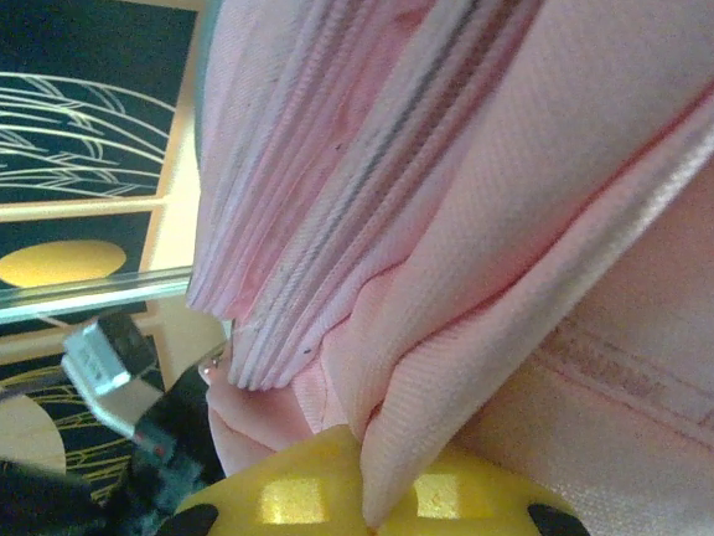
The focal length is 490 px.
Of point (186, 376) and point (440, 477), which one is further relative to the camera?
point (186, 376)

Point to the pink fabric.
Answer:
[484,278]

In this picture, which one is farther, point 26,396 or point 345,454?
point 26,396

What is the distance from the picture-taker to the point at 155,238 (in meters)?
0.789

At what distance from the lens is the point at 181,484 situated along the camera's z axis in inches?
10.32

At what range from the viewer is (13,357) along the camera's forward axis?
2.542 ft

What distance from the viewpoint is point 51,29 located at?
1.317 feet

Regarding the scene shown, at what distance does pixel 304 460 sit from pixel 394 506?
0.058 feet

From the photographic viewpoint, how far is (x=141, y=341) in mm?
310

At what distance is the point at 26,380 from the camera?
771mm

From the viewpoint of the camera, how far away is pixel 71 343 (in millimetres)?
275

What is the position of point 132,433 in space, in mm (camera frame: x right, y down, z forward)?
(-127, 93, 274)

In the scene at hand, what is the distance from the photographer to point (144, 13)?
0.417 meters

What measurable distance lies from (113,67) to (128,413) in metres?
0.339

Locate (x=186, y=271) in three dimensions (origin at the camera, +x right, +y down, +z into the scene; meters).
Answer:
(-0.325, 0.006, 0.935)

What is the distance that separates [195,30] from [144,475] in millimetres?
379

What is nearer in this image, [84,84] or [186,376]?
[186,376]

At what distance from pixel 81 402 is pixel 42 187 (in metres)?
0.385
